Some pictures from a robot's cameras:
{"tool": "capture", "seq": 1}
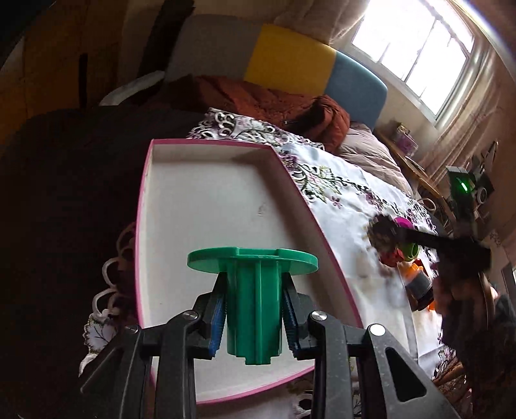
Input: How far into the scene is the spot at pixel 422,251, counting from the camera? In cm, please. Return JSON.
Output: {"value_cm": 37}
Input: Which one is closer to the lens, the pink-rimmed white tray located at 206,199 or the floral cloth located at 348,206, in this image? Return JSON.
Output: {"value": "pink-rimmed white tray"}
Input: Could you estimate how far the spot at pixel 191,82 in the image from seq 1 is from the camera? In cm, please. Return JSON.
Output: {"value_cm": 59}
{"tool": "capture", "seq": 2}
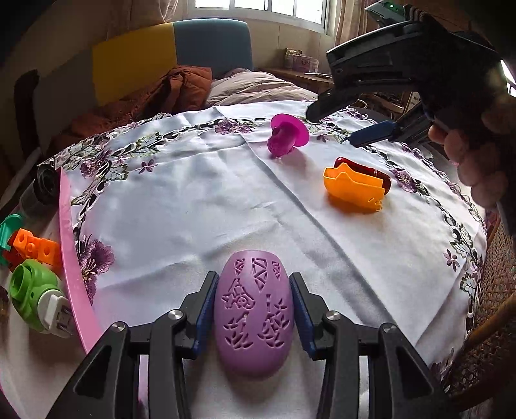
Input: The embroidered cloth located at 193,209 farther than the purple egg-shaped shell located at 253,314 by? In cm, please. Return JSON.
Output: {"value_cm": 8}
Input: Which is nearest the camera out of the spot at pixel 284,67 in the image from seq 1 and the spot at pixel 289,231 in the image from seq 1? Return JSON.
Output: {"value": "spot at pixel 289,231 in the image from seq 1"}
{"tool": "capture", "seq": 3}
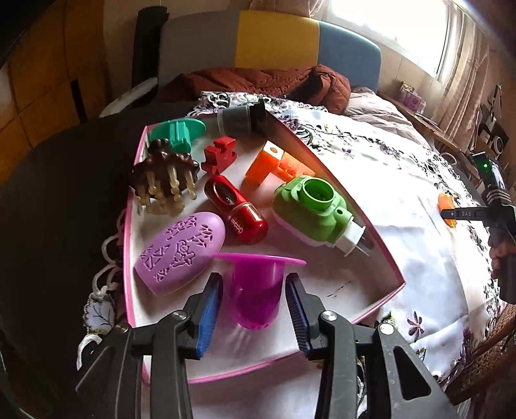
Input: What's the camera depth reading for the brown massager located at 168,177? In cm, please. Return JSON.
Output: {"value_cm": 14}
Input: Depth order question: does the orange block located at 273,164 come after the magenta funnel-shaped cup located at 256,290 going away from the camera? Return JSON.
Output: {"value": true}
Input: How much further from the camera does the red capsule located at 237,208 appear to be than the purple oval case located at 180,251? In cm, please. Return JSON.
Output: {"value_cm": 3}
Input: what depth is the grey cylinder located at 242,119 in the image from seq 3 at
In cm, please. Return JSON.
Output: {"value_cm": 23}
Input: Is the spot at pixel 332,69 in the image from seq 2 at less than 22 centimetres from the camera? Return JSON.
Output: {"value": true}
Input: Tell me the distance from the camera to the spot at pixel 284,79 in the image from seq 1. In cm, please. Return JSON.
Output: {"value_cm": 72}
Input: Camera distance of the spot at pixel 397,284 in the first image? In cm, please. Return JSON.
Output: {"value_cm": 26}
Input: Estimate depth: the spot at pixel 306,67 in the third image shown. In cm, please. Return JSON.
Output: {"value_cm": 61}
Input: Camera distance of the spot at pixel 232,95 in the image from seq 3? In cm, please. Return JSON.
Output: {"value_cm": 34}
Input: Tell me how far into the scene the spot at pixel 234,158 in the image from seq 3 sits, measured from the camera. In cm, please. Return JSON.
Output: {"value_cm": 23}
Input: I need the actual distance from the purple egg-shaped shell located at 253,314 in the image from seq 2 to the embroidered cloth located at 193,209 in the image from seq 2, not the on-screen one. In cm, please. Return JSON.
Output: {"value_cm": 11}
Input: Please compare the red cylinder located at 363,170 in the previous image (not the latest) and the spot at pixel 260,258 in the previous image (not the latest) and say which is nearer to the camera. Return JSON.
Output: {"value": "spot at pixel 260,258 in the previous image (not the latest)"}
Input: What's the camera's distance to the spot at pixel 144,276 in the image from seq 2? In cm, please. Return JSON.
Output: {"value_cm": 12}
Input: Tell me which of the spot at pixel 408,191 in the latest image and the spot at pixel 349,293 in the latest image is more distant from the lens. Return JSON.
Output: {"value": "spot at pixel 408,191 in the latest image"}
